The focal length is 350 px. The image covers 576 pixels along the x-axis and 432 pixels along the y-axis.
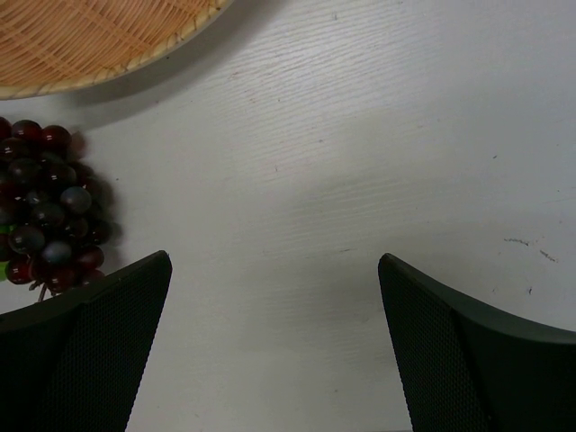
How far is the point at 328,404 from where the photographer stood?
0.947ft

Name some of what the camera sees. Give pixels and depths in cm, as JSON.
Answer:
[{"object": "fruit bowl", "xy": [81, 45], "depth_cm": 24.2}]

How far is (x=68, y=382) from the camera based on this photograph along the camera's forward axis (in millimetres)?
82

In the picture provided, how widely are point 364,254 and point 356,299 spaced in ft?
0.12

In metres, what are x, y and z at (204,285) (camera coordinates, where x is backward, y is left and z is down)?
(-0.290, 0.069, 0.053)

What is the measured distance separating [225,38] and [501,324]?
24.4cm

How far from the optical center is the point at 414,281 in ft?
0.36

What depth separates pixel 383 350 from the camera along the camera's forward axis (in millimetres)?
268

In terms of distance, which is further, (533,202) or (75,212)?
(75,212)

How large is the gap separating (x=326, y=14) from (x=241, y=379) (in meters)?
0.29

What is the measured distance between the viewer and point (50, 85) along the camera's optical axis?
0.22 m

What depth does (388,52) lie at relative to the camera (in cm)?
22.6

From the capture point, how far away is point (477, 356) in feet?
0.24

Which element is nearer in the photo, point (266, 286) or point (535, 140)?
point (535, 140)

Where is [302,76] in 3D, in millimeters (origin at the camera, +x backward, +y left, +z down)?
(-240, -10, -99)

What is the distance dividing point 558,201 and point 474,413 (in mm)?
205

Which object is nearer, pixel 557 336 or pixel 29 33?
pixel 557 336

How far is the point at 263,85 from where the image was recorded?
9.72 inches
